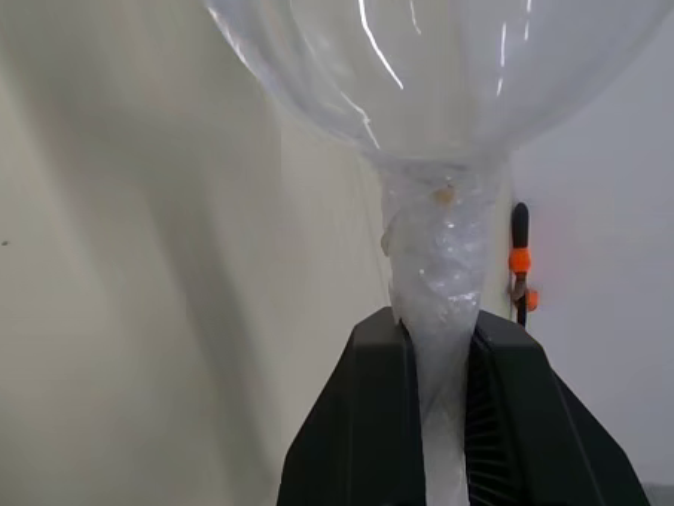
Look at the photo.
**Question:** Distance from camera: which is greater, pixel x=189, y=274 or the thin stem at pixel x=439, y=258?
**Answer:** Pixel x=189, y=274 lies farther out.

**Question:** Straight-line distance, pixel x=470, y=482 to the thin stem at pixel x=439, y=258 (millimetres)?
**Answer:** Approximately 31 millimetres.

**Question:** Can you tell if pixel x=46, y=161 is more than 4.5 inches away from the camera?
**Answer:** Nope

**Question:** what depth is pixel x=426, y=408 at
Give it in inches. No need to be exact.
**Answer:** Close to 3 inches.

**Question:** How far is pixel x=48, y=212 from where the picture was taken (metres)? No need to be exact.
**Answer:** Approximately 0.09 metres.

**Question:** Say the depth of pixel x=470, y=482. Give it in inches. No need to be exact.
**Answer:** That's 3 inches.

